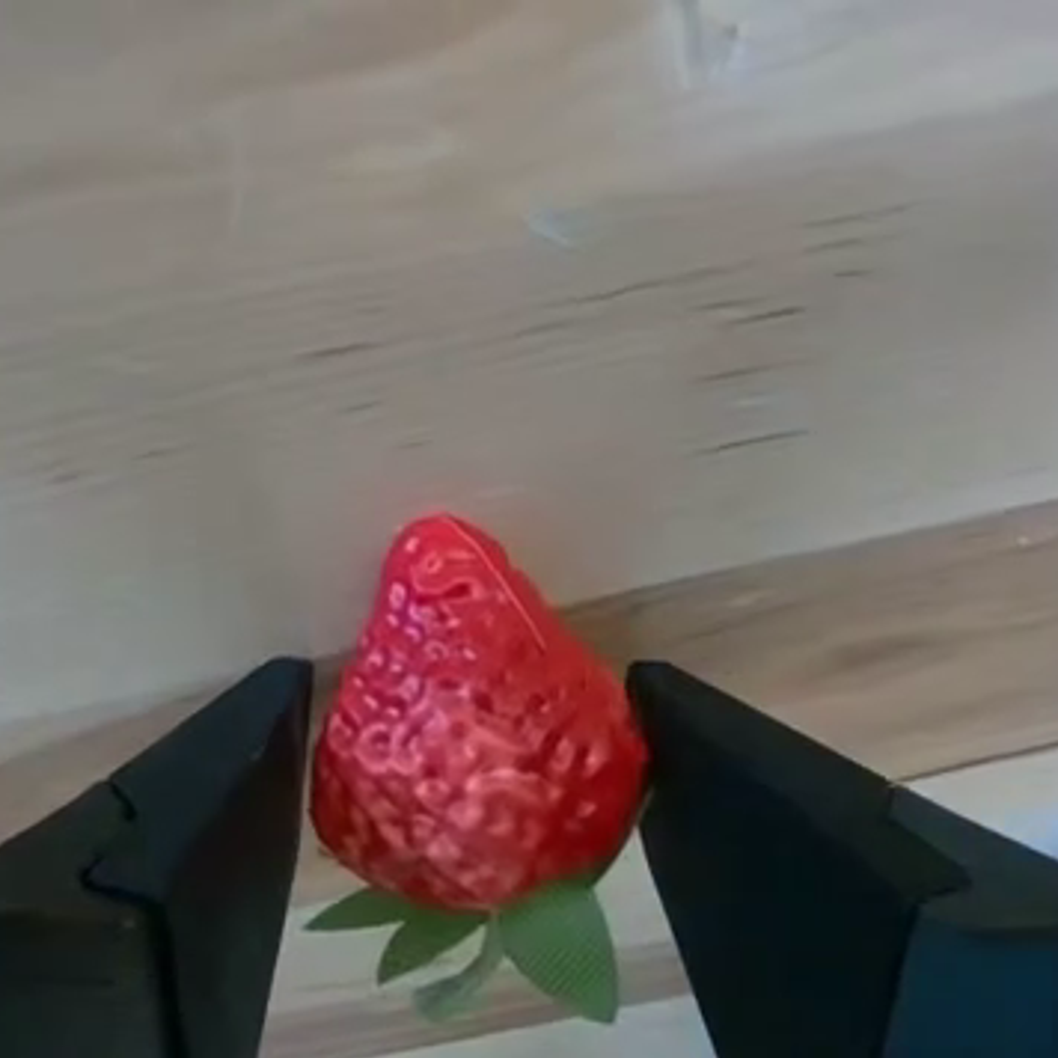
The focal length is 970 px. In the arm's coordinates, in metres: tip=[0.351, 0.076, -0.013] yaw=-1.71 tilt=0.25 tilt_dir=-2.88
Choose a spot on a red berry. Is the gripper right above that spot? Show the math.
Red berry: at (482, 744)
Spot straight below the gripper: (483, 712)
Error right in the image ≈ -0.004 m
Error up in the image ≈ 0.017 m (as if seen from straight overhead; perspective puts the point's pixel below the landing spot)
Image right, in the arm's axes = (cos(yaw), sin(yaw)) = (cos(-1.71), sin(-1.71)) = (-0.139, -0.990)
Image up, in the arm's axes = (-sin(yaw), cos(yaw)) = (0.990, -0.139)
Move = error right · image right + error up · image up = -0.004 · (-0.139, -0.990) + 0.017 · (0.990, -0.139) = (0.017, 0.002) m
Target = tip + move = (0.351, 0.076) + (0.017, 0.002) = (0.368, 0.078) m
Distance to move = √(0.017² + 0.002²) = 0.017 m
Lined up (within 0.02 m)? 0.017 < 0.02, so yes
